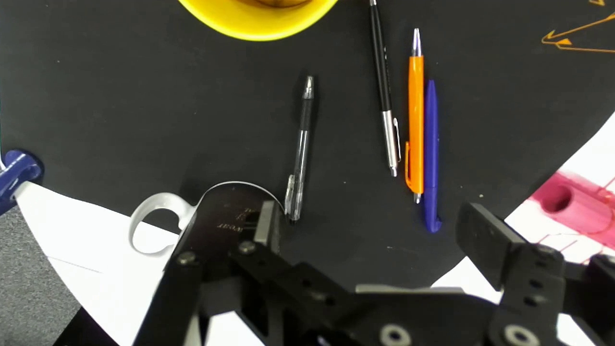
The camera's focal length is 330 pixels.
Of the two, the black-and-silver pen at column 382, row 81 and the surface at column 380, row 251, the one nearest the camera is the black-and-silver pen at column 382, row 81.
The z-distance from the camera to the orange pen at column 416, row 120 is 9.6 inches.
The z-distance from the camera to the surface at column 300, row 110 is 10.0 inches.
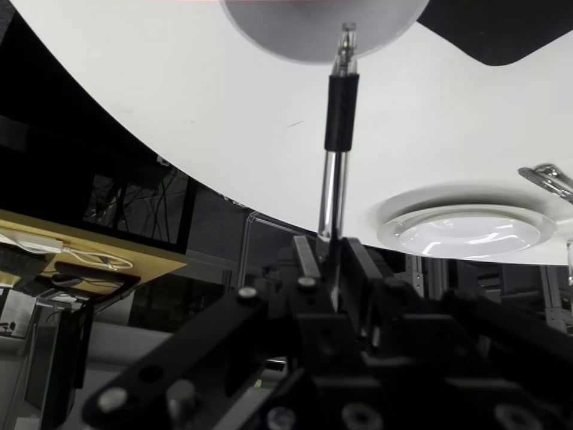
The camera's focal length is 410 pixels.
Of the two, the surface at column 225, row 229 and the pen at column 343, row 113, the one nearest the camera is the pen at column 343, row 113.
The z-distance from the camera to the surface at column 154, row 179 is 50.1 inches.
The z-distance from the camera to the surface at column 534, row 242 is 25.6 inches.
